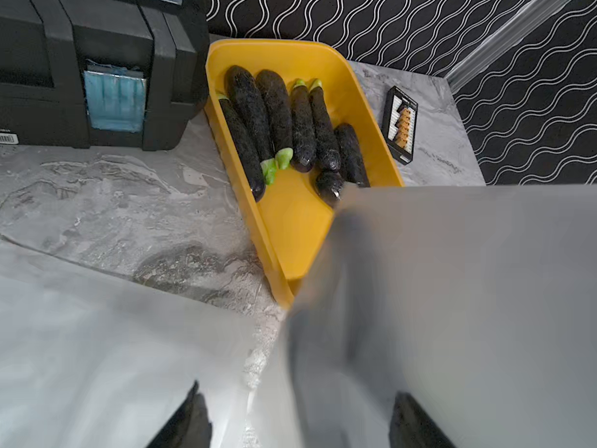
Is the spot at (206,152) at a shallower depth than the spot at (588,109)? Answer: Yes
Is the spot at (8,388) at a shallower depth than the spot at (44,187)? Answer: Yes
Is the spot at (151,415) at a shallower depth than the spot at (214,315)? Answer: Yes
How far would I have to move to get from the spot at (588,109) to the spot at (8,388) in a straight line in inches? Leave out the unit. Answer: 36.1
